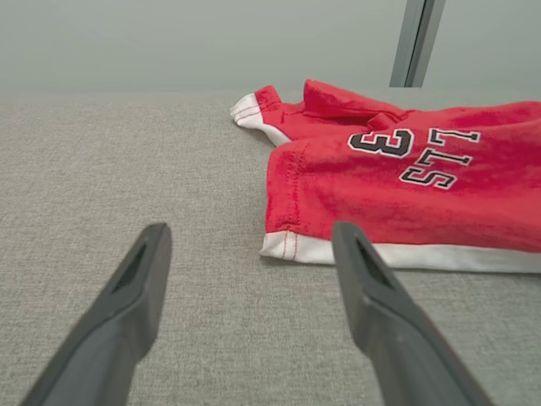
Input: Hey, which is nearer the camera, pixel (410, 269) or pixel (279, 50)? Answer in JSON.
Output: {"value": "pixel (410, 269)"}
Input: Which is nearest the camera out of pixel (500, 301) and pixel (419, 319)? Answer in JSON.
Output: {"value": "pixel (419, 319)"}
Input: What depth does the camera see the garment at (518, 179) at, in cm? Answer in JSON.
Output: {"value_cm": 21.4}
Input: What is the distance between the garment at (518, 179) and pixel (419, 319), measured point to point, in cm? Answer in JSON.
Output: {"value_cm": 17.7}
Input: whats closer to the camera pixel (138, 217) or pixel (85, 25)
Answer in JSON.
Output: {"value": "pixel (138, 217)"}
